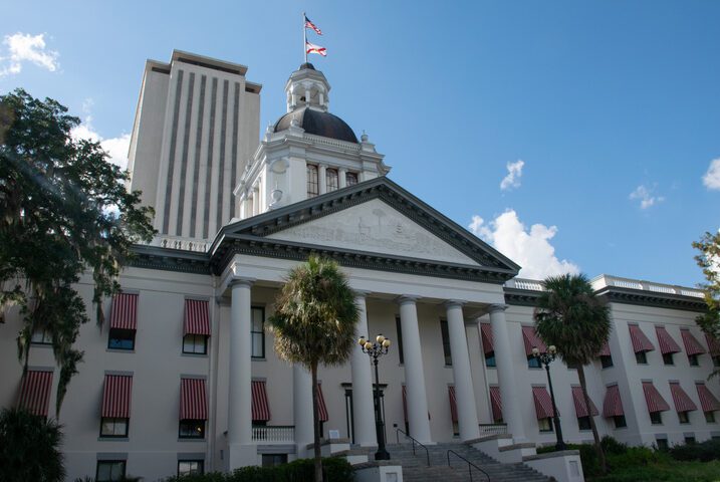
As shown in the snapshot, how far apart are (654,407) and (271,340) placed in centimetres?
2271

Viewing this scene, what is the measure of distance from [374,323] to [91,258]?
1541 cm

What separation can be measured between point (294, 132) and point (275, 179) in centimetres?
337

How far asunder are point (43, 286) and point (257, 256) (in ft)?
30.6

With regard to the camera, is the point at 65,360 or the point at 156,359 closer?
the point at 65,360

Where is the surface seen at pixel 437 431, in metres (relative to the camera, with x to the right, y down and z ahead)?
(3.91, 9.61, 30.91)

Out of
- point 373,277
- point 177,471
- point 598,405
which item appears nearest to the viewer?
point 177,471

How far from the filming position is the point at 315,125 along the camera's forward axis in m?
42.0

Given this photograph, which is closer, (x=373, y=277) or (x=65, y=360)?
(x=65, y=360)

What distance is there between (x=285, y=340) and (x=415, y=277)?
38.4 feet

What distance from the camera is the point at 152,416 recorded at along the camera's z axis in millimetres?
25594

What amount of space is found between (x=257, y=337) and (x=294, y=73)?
23.6 meters

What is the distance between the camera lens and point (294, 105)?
45219 millimetres

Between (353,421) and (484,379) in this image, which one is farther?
(484,379)

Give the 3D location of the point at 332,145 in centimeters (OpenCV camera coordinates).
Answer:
(-181, -639, 4078)

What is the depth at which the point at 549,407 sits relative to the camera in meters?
33.9

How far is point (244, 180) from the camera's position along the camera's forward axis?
4438cm

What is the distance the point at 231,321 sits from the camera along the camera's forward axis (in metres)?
26.1

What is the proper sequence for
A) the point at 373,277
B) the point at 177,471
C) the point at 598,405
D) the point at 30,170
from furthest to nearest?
the point at 598,405
the point at 373,277
the point at 177,471
the point at 30,170

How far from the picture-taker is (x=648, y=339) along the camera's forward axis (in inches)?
1500

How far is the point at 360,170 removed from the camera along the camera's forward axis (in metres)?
40.9

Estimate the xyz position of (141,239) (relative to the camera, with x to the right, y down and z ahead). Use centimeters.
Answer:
(-845, -6, 2362)

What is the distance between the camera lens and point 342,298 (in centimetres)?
2006
